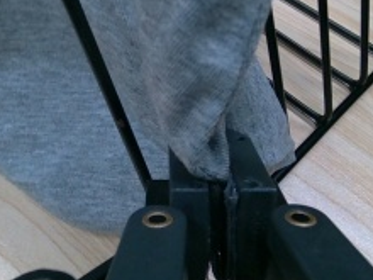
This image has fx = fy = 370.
Question: What's the distance from my viewpoint to the spot at pixel [343, 26]?
Answer: 8.7 in

Question: Which is the more faraway one, the spot at pixel [72, 199] or the spot at pixel [368, 70]?
Answer: the spot at pixel [368, 70]

Question: Now determine: the spot at pixel [356, 26] or the spot at pixel [267, 250], which is farther from the camera?
Answer: the spot at pixel [356, 26]

Question: Give the depth of the spot at pixel [223, 182] relative to the camera.
Answer: 3.4 in

Question: distance camera the spot at pixel [149, 195]
Answer: 3.4 in

